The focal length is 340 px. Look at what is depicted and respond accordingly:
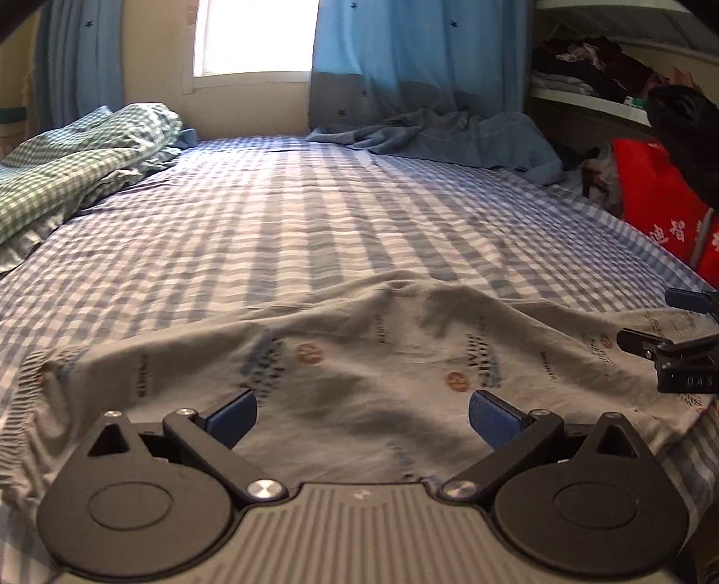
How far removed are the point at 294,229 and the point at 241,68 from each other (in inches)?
45.06

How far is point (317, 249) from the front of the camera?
0.374m

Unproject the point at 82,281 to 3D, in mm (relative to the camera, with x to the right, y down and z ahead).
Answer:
(-329, -34, 284)

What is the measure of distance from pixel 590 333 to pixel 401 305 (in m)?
0.193

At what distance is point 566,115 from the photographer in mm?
1290

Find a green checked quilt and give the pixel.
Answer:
[85, 148]

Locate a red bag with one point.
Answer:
(661, 202)

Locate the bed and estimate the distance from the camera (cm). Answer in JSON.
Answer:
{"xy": [279, 234], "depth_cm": 40.2}

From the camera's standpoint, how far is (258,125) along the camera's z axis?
1.145m

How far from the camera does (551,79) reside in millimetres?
979

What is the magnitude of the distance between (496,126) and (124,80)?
1.542 metres

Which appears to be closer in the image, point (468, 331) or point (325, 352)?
point (325, 352)

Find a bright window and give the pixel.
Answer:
(255, 38)

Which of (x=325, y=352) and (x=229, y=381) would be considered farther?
(x=325, y=352)

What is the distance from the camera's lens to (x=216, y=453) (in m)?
0.069

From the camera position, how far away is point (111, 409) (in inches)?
5.79

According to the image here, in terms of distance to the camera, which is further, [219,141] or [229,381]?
[219,141]

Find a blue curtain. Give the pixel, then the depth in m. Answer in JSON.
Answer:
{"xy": [417, 59], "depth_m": 1.112}

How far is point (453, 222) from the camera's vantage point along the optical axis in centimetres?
49.8

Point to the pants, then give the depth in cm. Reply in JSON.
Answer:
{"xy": [359, 359], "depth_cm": 21.2}

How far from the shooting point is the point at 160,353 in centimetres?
17.4

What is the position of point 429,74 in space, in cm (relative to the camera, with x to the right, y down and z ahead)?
(28.0, -102.3, 116.2)

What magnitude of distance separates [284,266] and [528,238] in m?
0.389
